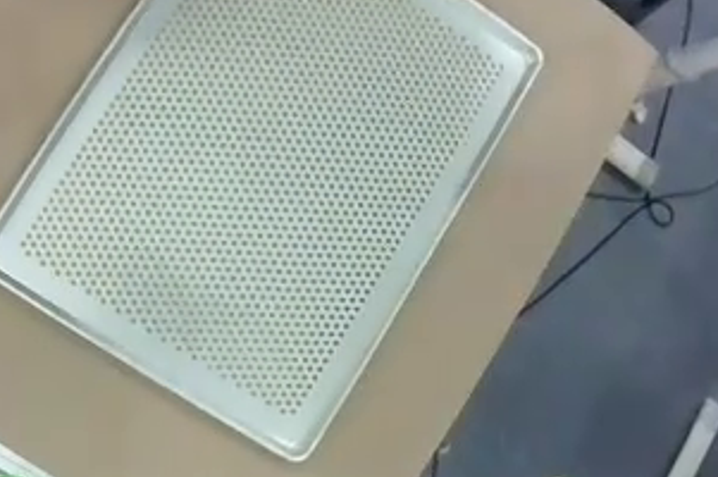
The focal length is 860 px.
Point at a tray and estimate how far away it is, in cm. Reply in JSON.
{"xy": [234, 206], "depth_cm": 67.7}
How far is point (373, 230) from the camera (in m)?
0.694
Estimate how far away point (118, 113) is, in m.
0.663
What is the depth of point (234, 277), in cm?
67.7
